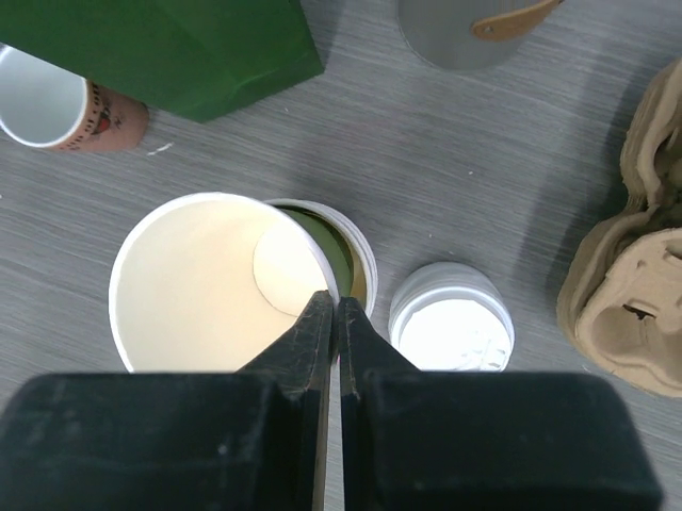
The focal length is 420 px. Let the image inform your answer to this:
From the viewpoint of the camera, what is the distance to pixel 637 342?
10.33 inches

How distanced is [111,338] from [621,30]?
1.584 ft

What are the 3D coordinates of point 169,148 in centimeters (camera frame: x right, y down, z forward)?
(-14.5, -8.9, 34.8)

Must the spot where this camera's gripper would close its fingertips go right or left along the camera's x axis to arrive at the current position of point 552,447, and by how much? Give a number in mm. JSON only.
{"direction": "right", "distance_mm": 18}

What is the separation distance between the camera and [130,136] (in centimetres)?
32.5

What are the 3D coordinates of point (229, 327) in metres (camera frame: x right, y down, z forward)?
(-0.055, 0.035, 0.201)

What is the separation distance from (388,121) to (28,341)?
1.250ft

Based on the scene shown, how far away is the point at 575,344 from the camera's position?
0.899ft

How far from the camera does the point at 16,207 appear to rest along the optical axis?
0.37m

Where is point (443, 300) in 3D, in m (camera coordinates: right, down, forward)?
(0.070, 0.032, 0.289)

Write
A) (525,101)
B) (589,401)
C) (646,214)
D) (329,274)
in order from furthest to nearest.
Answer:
1. (525,101)
2. (646,214)
3. (329,274)
4. (589,401)

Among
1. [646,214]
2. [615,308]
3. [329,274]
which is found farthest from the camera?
[615,308]

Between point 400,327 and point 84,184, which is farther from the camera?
point 84,184

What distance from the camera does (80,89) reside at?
10.63 inches

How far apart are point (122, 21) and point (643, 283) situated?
1.091 ft

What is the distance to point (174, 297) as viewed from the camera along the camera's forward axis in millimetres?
178

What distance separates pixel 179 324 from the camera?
0.18m

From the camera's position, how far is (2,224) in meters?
0.37

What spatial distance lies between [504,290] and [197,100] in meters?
0.27

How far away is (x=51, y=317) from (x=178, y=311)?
0.922ft

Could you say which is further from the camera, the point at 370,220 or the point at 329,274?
the point at 370,220

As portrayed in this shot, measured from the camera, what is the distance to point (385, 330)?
0.35 m

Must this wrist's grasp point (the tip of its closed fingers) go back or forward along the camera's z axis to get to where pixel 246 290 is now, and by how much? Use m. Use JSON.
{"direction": "forward", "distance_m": 0.071}

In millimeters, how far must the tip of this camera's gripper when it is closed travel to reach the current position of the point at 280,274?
82

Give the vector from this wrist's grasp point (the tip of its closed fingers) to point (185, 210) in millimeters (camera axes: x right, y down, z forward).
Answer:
(-55, -34, 3)

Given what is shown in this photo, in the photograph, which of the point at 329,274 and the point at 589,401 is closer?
the point at 589,401

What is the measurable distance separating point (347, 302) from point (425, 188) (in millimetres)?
220
